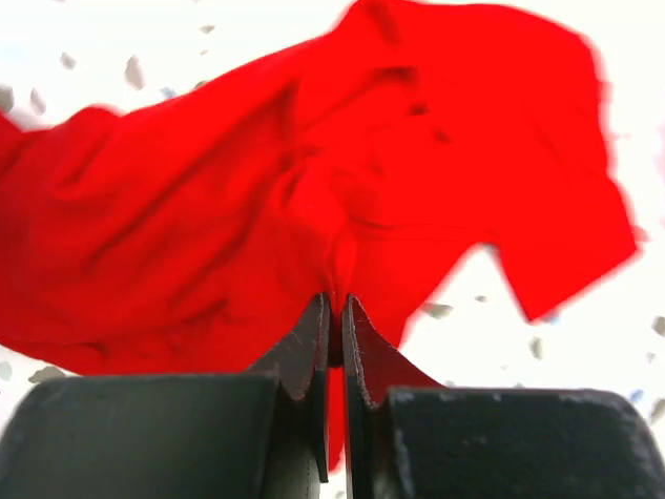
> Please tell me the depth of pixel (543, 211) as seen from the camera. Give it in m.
The camera is 0.279 meters from pixel (543, 211).
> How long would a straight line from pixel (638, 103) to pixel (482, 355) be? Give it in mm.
Around 217 millimeters, point to point.
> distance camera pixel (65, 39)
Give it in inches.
About 9.2 inches.
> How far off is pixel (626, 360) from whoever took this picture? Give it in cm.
30.8 centimeters from the camera.
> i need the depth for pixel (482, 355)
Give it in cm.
Somewhere near 28.8 centimeters.
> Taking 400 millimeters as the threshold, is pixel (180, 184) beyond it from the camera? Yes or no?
no
